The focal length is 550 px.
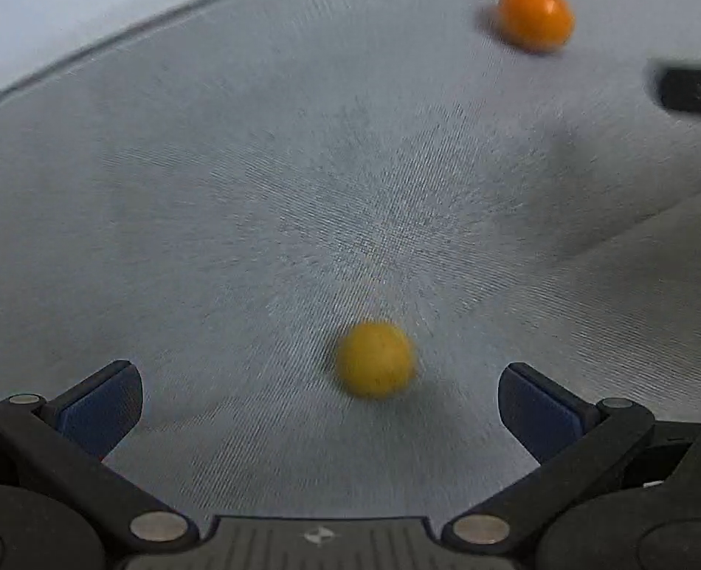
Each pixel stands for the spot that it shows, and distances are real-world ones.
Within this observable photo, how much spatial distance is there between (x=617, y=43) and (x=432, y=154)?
0.443 ft

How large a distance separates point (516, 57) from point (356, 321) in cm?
15.7

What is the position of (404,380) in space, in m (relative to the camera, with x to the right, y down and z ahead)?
(0.018, 0.032, 0.180)

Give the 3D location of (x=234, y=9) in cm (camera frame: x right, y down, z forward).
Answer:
(-6.1, -14.6, 26.1)

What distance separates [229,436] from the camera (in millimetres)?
176

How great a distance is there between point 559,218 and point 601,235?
19mm

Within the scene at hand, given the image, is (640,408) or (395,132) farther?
(395,132)

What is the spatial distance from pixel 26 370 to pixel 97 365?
0.103 feet

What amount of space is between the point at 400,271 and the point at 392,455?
67 mm

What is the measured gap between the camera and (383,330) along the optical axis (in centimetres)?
18.1

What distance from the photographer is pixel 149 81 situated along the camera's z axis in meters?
0.243

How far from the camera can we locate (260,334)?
7.53 inches

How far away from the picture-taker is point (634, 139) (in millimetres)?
225

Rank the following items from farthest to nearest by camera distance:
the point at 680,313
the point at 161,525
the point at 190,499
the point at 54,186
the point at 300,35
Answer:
the point at 300,35 > the point at 54,186 > the point at 680,313 > the point at 190,499 > the point at 161,525

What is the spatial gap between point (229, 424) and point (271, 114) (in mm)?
134

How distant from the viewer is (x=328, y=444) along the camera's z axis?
0.573ft

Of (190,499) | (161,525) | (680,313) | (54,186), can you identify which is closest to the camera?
(161,525)

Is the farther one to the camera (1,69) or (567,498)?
(1,69)

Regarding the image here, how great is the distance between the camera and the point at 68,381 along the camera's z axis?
0.595 feet

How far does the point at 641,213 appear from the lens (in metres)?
0.208

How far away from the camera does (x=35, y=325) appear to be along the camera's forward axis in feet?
0.628

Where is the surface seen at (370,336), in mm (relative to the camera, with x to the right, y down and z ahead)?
(7, 17, 178)
